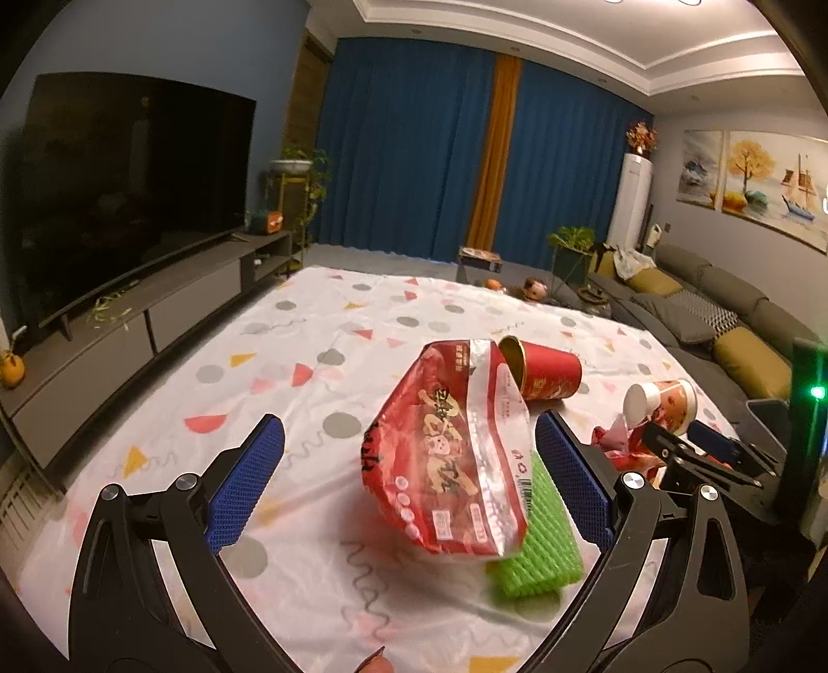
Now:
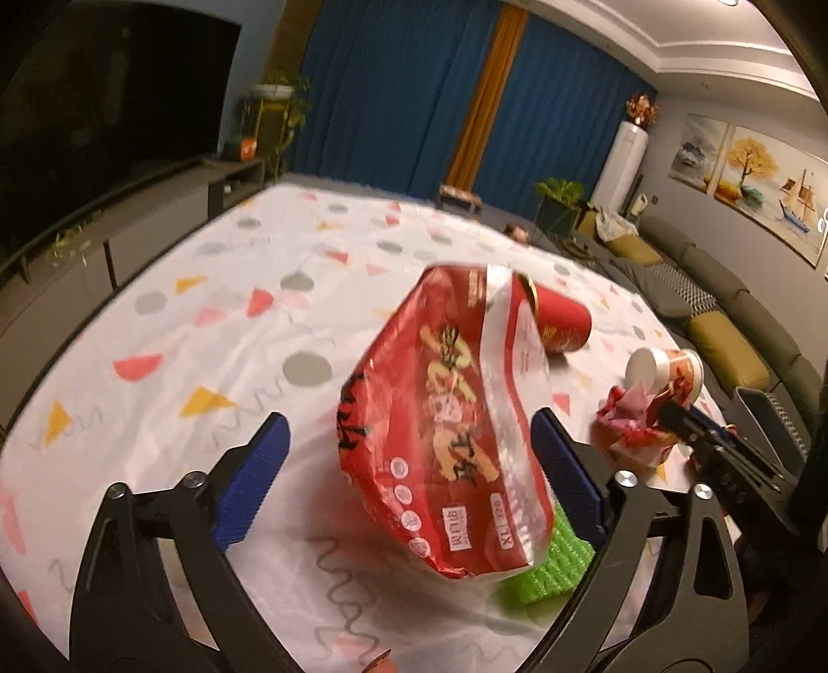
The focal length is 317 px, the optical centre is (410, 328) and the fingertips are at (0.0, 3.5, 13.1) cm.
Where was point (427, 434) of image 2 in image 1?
[422, 462]
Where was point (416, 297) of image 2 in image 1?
[416, 369]
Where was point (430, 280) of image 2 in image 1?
[426, 355]
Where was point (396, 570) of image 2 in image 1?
[406, 567]
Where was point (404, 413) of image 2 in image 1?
[406, 448]
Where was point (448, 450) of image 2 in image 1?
[437, 473]
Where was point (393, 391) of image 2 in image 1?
[398, 434]
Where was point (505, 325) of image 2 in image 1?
[486, 383]
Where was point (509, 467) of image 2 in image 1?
[487, 485]
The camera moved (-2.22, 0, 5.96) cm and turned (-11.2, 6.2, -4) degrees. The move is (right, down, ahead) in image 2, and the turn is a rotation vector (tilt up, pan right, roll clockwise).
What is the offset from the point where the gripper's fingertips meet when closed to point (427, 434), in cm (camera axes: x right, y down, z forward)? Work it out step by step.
In image 1: (422, 462)
Lens distortion: small
Without the rotation = (422, 462) rotated by (11.2, -6.2, 4) degrees = (381, 393)
Parallax in x = 381 − 427 = -46 px
Pixels from centre = 381 − 410 = -29 px
Depth = (focal length × move right − pixels from centre × move ahead) / parallax = (317 × (-2.22) − (-29) × 5.96) / (-46) = (-703.74 − (-172.84)) / (-46) = -530.9 / (-46) = 11.5 cm
Right of the camera ≈ 0.6 cm
Down from the camera ≈ 4.0 cm
From the fingertips = (right, down, depth) − fingertips = (0.6, 4.0, 11.5) − (0.0, 3.5, 13.1) = (0.6, 0.5, -1.6) cm
Between the fingers? yes
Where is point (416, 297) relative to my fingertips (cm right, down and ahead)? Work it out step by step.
In image 1: (416, 369)
Lens distortion: small
Without the rotation = (416, 369) rotated by (11.2, -6.2, 4) degrees = (381, 306)
Parallax in x = 381 − 416 = -35 px
Pixels from centre = 381 − 410 = -29 px
Depth = (focal length × move right − pixels from centre × move ahead) / parallax = (317 × (-2.22) − (-29) × 5.96) / (-35) = (-703.74 − (-172.84)) / (-35) = -530.9 / (-35) = 15.2 cm
Right of the camera = (x − centre x) × depth / focal length = (416 − 410) × 15.2 / 317 = 0.3 cm
Down from the camera = (y − centre y) × depth / focal length = (297 − 328) × 15.2 / 317 = -1.5 cm
From the fingertips = (right, down, depth) − fingertips = (0.3, -1.5, 15.2) − (0.0, 3.5, 13.1) = (0.3, -5.0, 2.1) cm
Between the fingers? no
